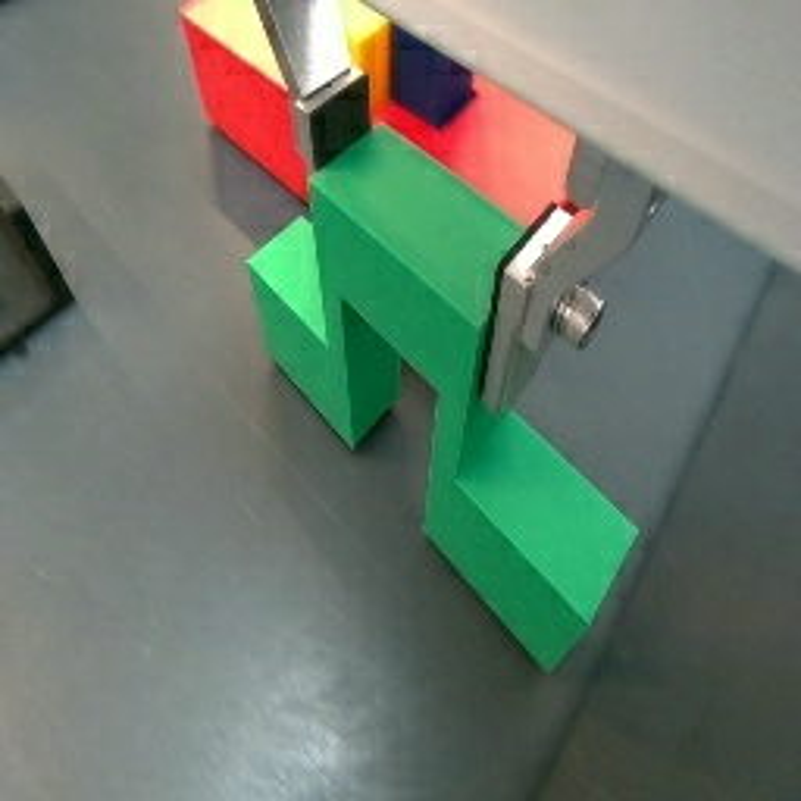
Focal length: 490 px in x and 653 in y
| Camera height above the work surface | 19.2cm. |
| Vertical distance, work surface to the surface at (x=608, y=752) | 2.1cm. |
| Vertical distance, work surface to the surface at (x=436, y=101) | 6.4cm. |
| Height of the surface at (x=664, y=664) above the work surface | 2.5cm. |
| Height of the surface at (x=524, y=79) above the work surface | 15.2cm. |
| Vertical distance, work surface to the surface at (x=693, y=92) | 16.0cm. |
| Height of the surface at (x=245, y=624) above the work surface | 0.0cm. |
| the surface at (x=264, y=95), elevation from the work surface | 4.4cm. |
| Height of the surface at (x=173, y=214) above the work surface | 0.0cm. |
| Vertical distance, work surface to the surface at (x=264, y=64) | 5.4cm. |
